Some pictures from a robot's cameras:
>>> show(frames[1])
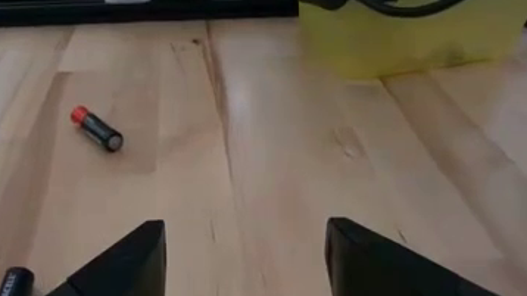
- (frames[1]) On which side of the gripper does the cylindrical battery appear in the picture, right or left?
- Left
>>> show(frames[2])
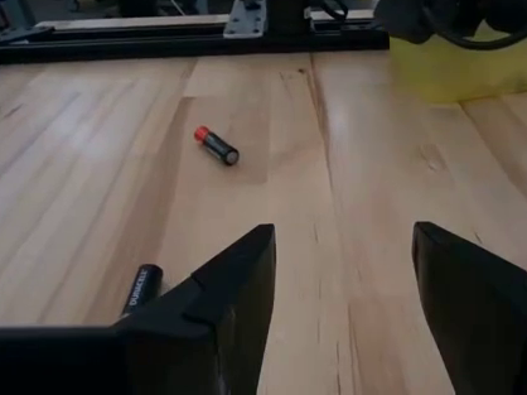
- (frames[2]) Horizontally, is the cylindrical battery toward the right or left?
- Left
